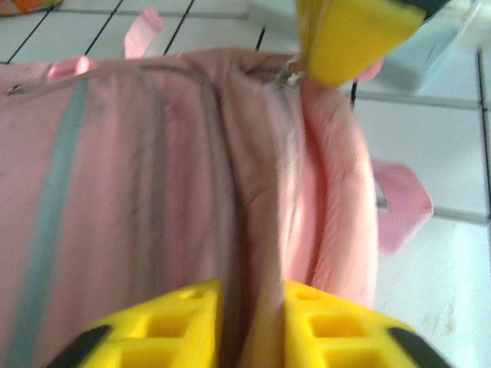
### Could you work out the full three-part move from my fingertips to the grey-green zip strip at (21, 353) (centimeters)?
left: 11.6 cm, down: 7.3 cm, forward: 3.0 cm

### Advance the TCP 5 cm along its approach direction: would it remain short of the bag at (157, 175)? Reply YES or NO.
YES

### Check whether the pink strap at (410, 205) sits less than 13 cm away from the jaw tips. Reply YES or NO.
NO

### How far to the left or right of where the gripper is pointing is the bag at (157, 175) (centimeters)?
left: 5.2 cm

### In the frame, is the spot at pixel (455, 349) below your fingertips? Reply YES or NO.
YES

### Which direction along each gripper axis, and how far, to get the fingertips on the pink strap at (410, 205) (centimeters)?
right: 11.5 cm, down: 3.5 cm, forward: 11.7 cm

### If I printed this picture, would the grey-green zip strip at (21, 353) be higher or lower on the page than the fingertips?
lower

